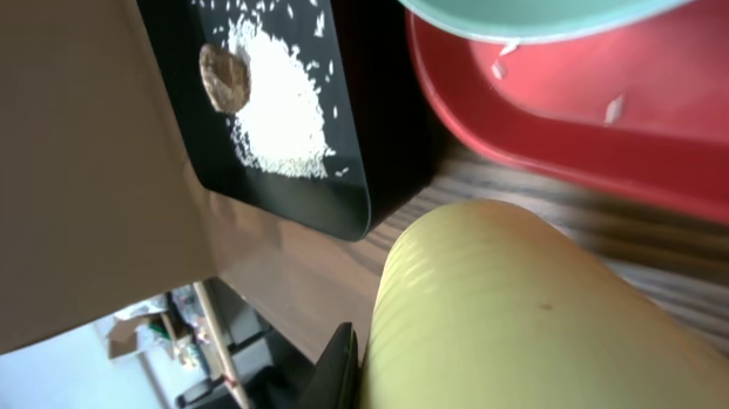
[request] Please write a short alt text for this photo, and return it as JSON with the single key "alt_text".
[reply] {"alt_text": "Tilted close-up of a wooden surface with a black container of white grains, a red tray, part of a teal item and a large pale yellow object in front."}
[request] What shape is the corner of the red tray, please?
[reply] The corner of the red tray is rounded.
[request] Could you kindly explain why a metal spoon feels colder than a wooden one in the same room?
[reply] Metal conducts heat away from your hand faster than wood does, so it feels colder even at the same temperature.
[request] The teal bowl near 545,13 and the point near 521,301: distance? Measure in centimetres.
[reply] 5.6 centimeters
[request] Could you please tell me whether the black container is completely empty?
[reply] No, the black container has white grains and a brown object in it.
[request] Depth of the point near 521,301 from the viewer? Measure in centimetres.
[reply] 6.5 centimeters
